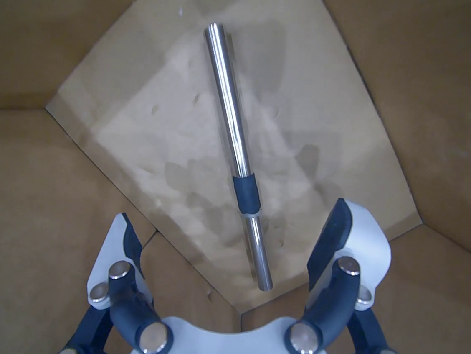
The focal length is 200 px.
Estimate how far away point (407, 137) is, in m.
0.134
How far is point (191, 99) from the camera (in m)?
0.156
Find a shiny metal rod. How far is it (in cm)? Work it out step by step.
Position in the image: (234, 138)
Endpoints: (214, 22), (266, 290)
Apparent span = sqrt((266 - 214)**2 + (290 - 22)**2) = 273 px
Real span ~ 22.6 cm
Distance from the camera = focal length * real span / apparent span = 200 * 22.6 / 273 = 16.6 cm
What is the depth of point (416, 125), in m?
0.119
